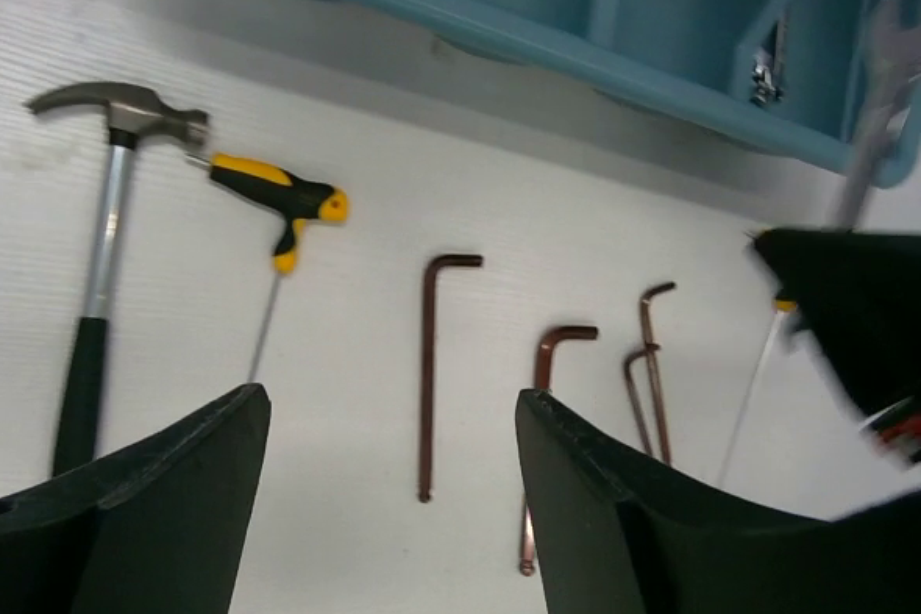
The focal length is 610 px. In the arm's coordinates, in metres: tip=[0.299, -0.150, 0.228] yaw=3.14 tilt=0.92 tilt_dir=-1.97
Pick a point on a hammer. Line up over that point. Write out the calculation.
Hammer: pixel (97, 289)
Spot straight below the gripper: (235, 340)
Error right in the picture ≈ -0.068 m
Error up in the picture ≈ 0.028 m
Picture right, in the arm's axes = (cos(yaw), sin(yaw)) = (cos(3.14), sin(3.14)) = (-1.000, 0.002)
Picture up, in the arm's axes = (-sin(yaw), cos(yaw)) = (-0.002, -1.000)
Move = error right · picture right + error up · picture up = -0.068 · (-1.000, 0.002) + 0.028 · (-0.002, -1.000) = (0.068, -0.028) m
Target = tip + move = (0.299, -0.150) + (0.068, -0.028) = (0.367, -0.178) m
Distance to move = √(0.068² + (-0.028)²) = 0.074 m
Lined up before the move (within 0.02 m)? 0.074 ≥ 0.02, so no
